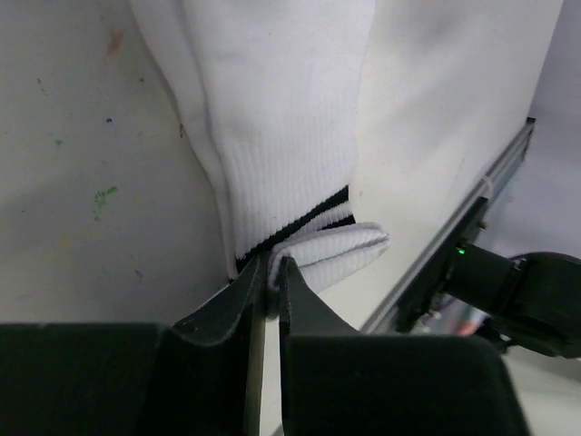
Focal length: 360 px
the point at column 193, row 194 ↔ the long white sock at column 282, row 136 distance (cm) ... 3.9
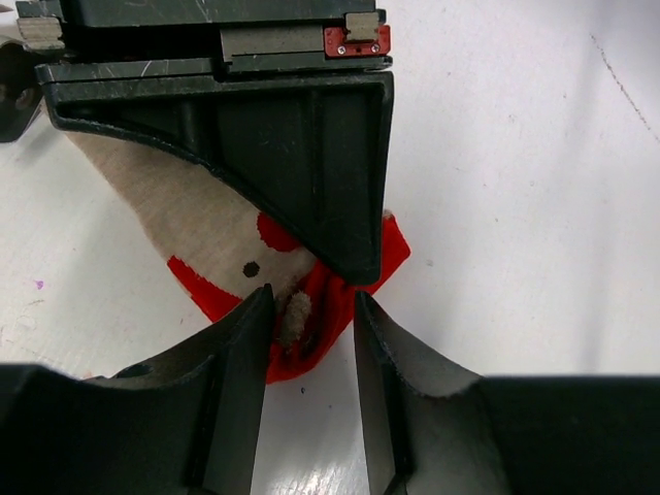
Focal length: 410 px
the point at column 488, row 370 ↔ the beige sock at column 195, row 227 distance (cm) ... 14.7
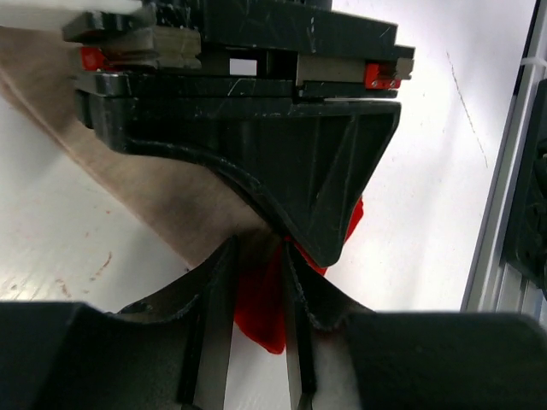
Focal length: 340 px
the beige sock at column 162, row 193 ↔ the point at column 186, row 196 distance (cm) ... 1.1
